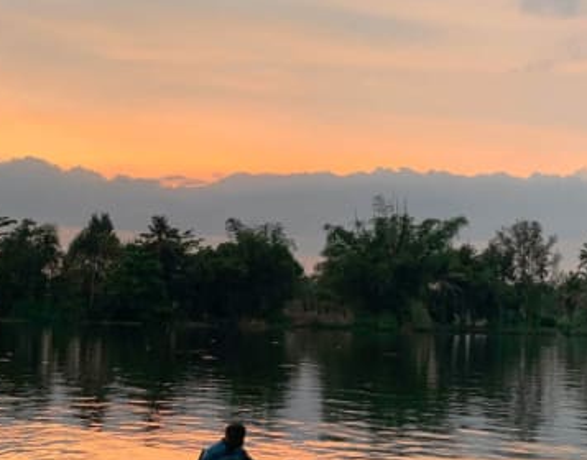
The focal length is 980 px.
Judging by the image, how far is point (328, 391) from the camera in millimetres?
42072

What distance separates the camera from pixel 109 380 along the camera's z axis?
43.6 meters

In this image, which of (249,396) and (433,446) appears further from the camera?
(249,396)

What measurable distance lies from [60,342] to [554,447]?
54120 millimetres

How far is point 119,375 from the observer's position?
46.3m

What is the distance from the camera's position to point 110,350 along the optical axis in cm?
6589

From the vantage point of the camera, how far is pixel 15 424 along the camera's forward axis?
2772 centimetres

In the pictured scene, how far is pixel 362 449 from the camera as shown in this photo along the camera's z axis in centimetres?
2619

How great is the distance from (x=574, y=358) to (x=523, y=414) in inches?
1680

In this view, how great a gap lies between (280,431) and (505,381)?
24833mm

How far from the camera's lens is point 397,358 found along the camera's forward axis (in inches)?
2666

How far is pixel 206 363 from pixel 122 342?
75.8 ft

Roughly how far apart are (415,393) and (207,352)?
28401 mm

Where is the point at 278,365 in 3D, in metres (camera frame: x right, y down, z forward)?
(-0.88, 8.07, 58.10)

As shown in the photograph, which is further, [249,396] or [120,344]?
[120,344]

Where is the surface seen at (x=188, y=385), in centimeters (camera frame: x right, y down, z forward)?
(-460, 680, 4253)

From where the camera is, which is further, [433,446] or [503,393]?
[503,393]

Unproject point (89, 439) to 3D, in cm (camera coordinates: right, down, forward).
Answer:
(-543, 559, 2566)

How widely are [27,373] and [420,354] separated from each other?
36.5m

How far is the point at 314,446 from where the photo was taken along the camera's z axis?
86.9 feet

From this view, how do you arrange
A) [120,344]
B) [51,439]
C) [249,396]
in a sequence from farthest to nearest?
[120,344]
[249,396]
[51,439]

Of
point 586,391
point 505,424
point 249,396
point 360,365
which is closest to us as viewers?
point 505,424

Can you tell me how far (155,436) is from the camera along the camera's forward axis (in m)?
27.3
